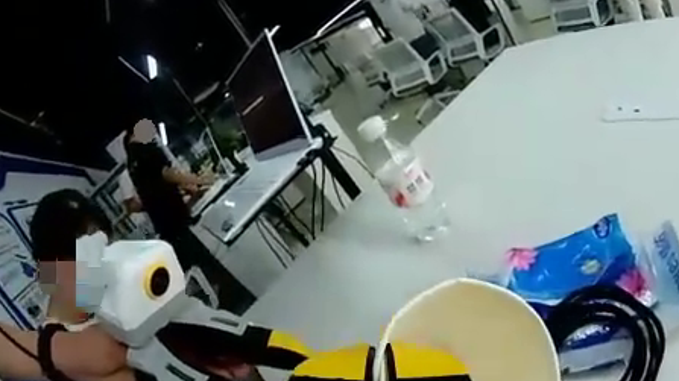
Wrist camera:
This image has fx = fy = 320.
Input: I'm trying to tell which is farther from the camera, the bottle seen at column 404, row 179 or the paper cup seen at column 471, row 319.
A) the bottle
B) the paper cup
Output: A
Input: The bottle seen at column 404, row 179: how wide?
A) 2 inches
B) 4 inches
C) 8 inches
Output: A
